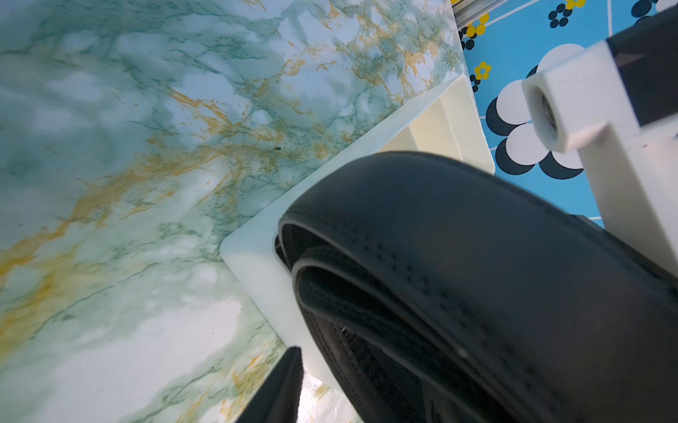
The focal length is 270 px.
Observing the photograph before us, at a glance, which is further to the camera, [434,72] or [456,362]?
[434,72]

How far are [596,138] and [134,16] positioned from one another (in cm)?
23.2

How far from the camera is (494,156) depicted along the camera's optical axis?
22.57 inches

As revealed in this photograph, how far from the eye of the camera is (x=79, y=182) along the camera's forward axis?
0.138 meters

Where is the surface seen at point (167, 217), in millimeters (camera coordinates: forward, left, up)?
(159, 95, -3)

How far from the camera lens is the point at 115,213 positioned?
0.145 metres

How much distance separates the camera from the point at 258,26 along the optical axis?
0.214m

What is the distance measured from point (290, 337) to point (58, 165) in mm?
145

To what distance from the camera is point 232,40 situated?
0.652 feet

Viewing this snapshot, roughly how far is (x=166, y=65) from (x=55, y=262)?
4.42 inches

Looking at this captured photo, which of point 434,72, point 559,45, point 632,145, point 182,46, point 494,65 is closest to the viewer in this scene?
point 632,145

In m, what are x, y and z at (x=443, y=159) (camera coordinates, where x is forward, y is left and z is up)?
(0.071, -0.028, 0.013)

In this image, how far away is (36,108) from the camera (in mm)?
132

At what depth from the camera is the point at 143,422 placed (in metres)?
0.142

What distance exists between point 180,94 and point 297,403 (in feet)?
0.558

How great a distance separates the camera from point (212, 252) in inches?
6.79

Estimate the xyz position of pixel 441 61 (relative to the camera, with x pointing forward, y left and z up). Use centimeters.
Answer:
(43.5, -16.9, 23.1)

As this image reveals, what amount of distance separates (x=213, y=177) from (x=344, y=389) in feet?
0.456

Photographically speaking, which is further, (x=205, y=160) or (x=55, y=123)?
(x=205, y=160)

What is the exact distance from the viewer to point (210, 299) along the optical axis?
168 mm

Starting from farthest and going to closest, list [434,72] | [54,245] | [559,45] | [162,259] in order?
[559,45], [434,72], [162,259], [54,245]

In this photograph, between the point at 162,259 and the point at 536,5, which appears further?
the point at 536,5

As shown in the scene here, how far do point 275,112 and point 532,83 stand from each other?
0.557 ft
